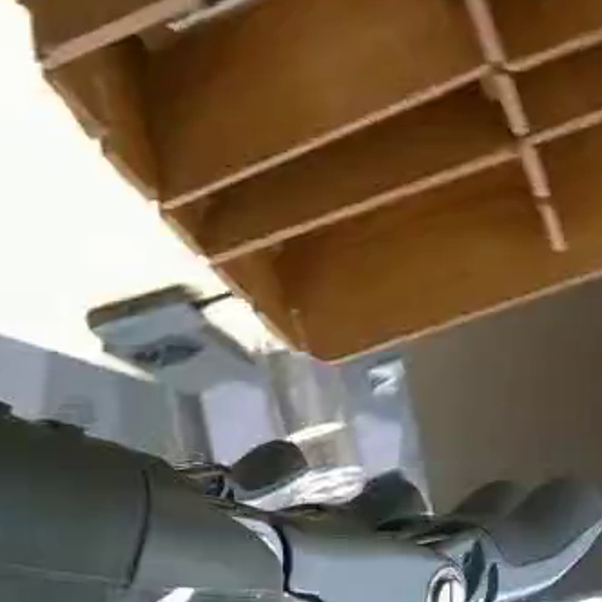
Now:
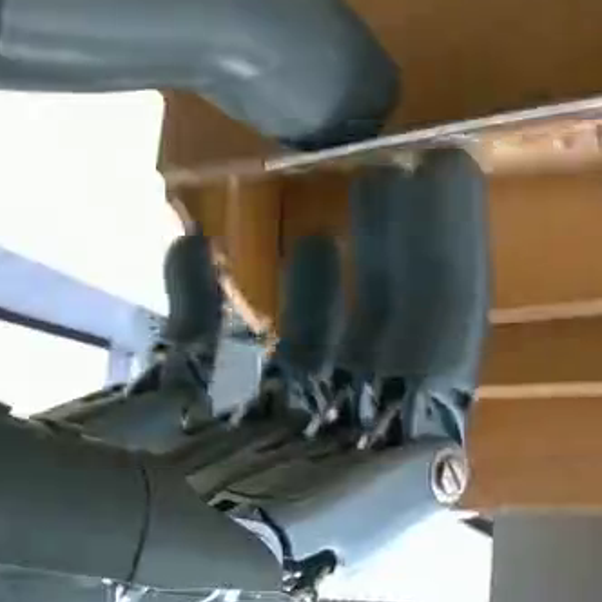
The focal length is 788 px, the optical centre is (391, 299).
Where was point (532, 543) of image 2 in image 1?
[450, 420]
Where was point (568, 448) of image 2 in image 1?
[440, 274]
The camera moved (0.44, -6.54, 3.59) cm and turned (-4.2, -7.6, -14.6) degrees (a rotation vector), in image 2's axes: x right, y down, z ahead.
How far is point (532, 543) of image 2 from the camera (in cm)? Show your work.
Same point in image 1: (450, 420)
Lens distortion: small
Corrected for the turn = (450, 420) rotated by (4.2, 7.6, 14.6) degrees = (529, 388)
Parallax in y = 388 − 543 = -155 px
Pixels from centre = 388 − 299 = 89 px
Depth = (focal length × move down − pixels from centre × move ahead) ÷ parallax = (788 × (-6.54) − 89 × 3.59) ÷ (-155) = (-5153.52 − 319.51) ÷ (-155) = -5473.03 ÷ (-155) = 35.3 cm
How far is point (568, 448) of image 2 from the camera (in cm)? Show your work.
Same point in image 1: (440, 274)
Lens distortion: small
Corrected for the turn = (440, 274) rotated by (4.2, 7.6, 14.6) degrees = (558, 242)
Parallax in y = 242 − 448 = -206 px
Pixels from centre = 242 − 299 = -57 px
Depth = (focal length × move down − pixels from centre × move ahead) ÷ parallax = (788 × (-6.54) − (-57) × 3.59) ÷ (-206) = (-5153.52 − (-204.63)) ÷ (-206) = -4948.89 ÷ (-206) = 24.0 cm
